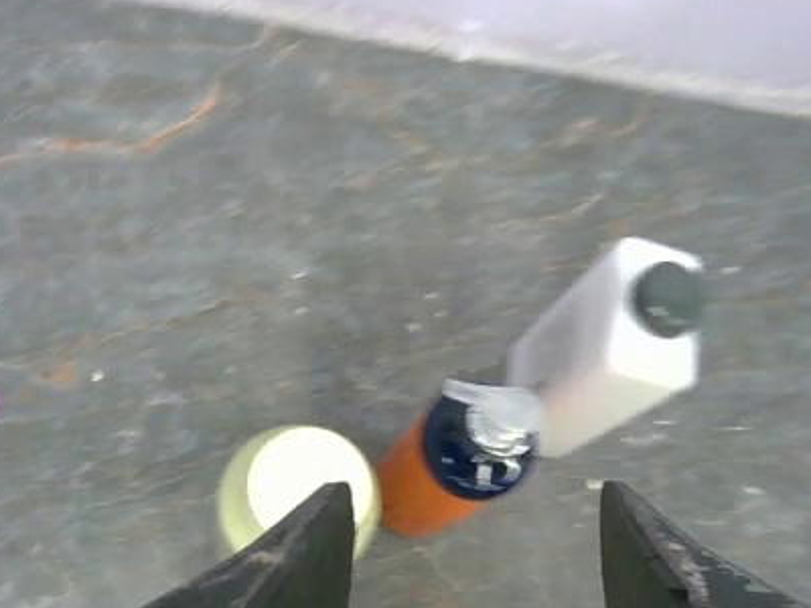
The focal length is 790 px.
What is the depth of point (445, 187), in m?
0.561
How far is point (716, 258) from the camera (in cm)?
62.5
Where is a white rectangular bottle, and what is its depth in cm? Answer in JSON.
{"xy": [611, 351], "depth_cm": 37.6}
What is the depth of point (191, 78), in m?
0.520
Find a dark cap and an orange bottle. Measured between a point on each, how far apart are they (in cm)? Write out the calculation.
Dark cap: at (670, 294), depth: about 37.1 cm
Orange bottle: at (467, 452), depth: about 35.1 cm
Gap across the image: about 11.9 cm
Depth gap = 37.1 - 35.1 = 2.0 cm
Distance = sqrt(gap across the image^2 + depth gap^2) = sqrt(11.9^2 + 2.0^2) = 12.1 cm
